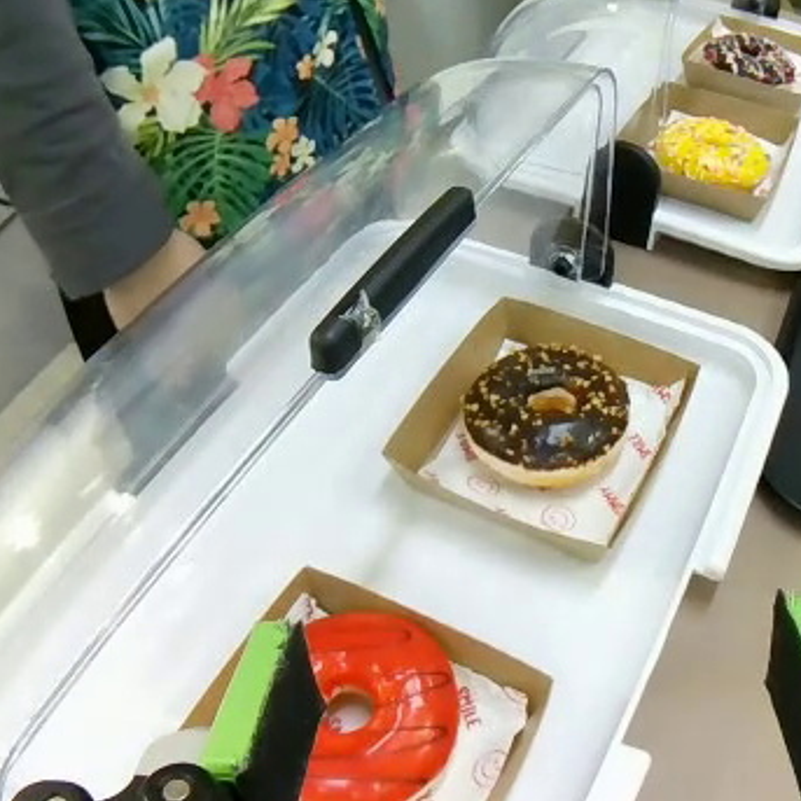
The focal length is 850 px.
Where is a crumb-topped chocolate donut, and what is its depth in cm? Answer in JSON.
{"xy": [549, 409], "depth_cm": 46.5}
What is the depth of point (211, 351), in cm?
27.8
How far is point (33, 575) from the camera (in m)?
0.24
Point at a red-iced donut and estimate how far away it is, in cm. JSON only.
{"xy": [384, 659], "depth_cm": 34.8}
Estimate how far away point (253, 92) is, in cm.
55.2
